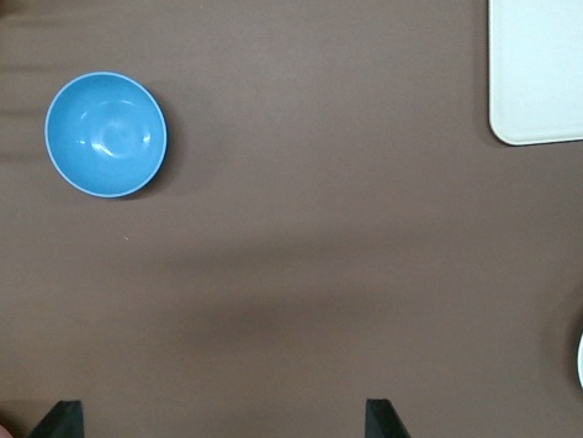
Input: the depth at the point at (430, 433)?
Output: 634 mm
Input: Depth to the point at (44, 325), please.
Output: 592 mm
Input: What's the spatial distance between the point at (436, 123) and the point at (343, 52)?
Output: 137 mm
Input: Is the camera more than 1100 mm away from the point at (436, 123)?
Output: No
